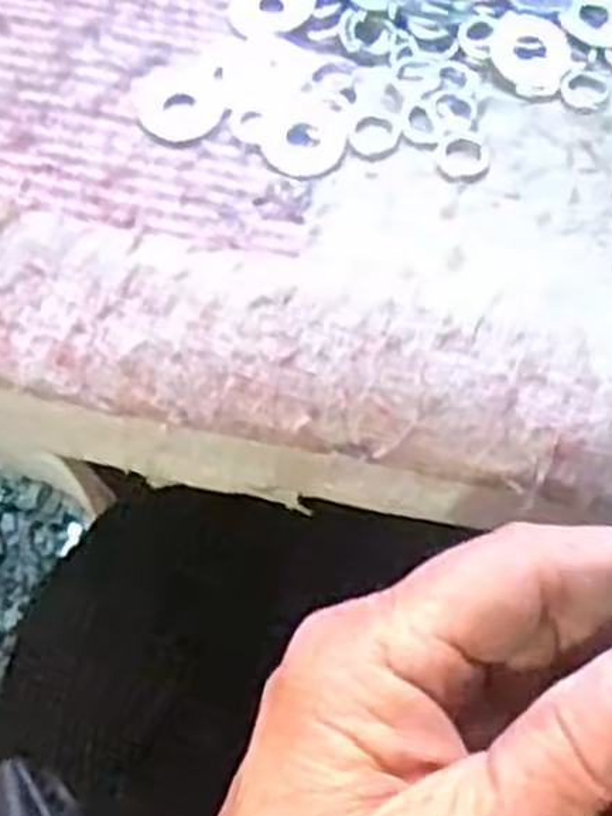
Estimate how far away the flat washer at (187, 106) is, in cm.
27.3
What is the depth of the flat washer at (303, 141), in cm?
26.9
